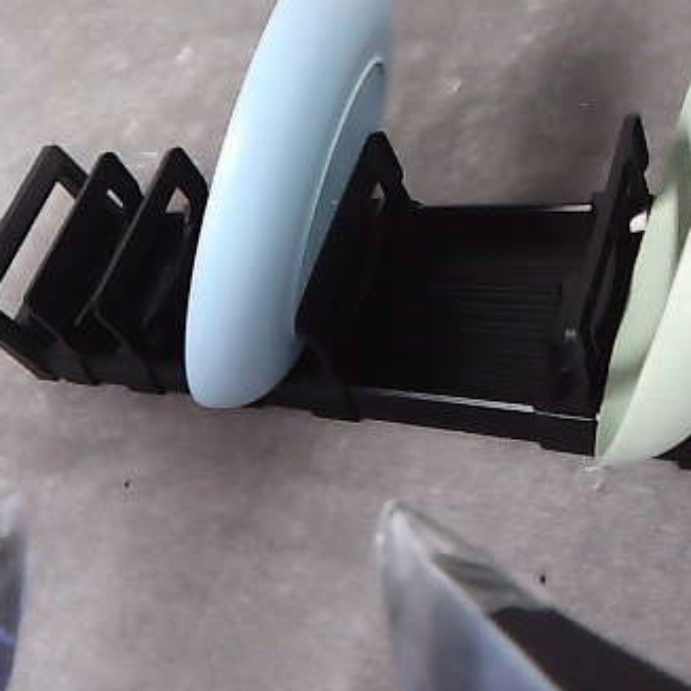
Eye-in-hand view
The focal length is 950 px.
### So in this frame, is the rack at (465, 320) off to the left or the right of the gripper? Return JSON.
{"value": "right"}

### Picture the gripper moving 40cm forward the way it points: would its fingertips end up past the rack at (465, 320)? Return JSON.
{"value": true}

